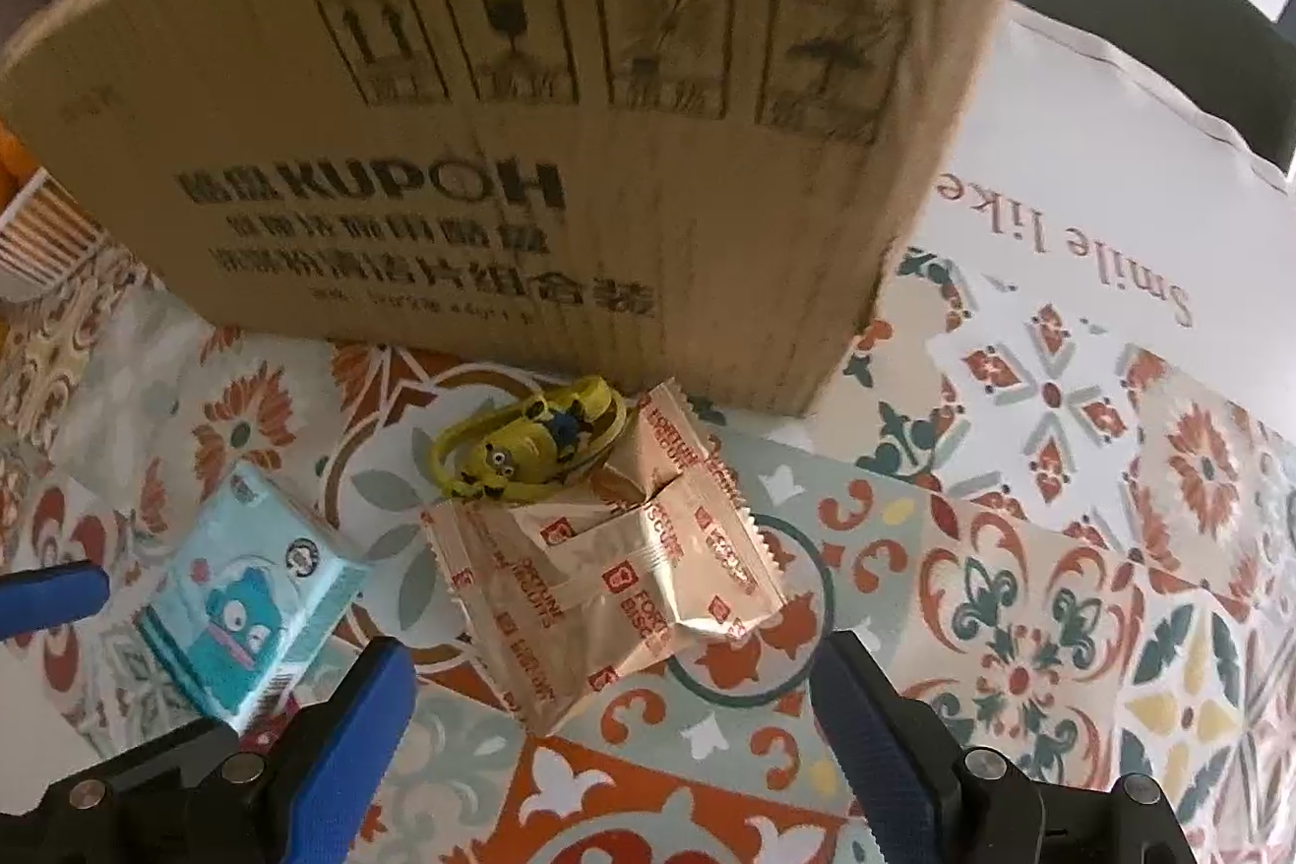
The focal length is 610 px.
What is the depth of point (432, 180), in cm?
10.1
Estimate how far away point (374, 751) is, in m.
0.09
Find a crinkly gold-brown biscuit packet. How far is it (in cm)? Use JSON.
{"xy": [577, 589], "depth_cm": 13.4}
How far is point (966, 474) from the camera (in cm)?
16.6
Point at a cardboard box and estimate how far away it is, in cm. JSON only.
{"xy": [587, 88], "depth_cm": 7.4}
